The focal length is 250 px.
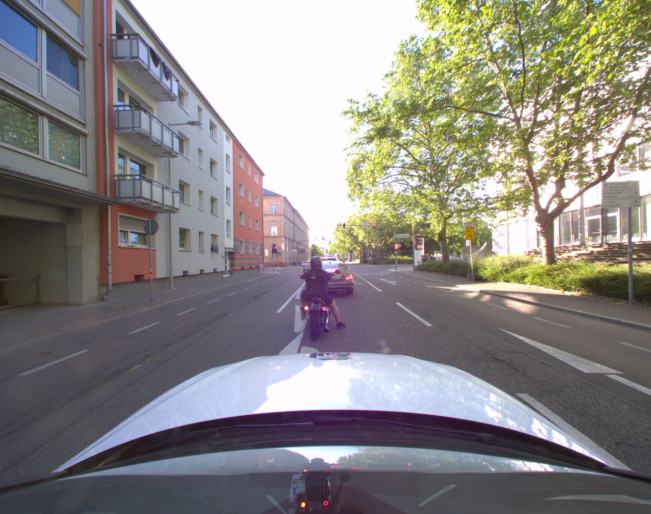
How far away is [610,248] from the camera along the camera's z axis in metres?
15.2

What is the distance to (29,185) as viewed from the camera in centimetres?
675

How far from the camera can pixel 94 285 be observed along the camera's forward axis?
9279 millimetres

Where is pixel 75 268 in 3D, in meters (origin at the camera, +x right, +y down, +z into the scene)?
(-8.82, 0.40, 8.94)

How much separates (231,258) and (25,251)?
1346 centimetres

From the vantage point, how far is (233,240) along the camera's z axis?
2223cm

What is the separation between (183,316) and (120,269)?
5.30 m

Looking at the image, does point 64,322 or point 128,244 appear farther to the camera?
point 128,244

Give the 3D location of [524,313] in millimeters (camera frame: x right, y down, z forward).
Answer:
(5395, 1521, 6818)

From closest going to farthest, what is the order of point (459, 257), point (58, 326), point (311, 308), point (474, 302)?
point (311, 308) → point (58, 326) → point (474, 302) → point (459, 257)

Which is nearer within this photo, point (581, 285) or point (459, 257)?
point (581, 285)

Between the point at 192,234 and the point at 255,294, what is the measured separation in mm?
7186

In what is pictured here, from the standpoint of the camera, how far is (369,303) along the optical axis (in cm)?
832

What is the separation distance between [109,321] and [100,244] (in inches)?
162

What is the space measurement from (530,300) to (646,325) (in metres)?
3.22

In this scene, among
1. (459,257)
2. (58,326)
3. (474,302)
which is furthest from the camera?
(459,257)

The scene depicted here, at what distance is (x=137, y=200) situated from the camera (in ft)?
33.0

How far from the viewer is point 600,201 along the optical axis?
717cm

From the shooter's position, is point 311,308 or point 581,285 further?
point 581,285

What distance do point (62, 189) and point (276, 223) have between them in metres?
41.8

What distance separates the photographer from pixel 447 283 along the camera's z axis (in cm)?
1473

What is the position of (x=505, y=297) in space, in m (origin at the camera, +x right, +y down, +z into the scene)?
(6.95, 1.54, 9.68)

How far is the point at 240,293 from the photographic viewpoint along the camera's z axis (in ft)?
40.3
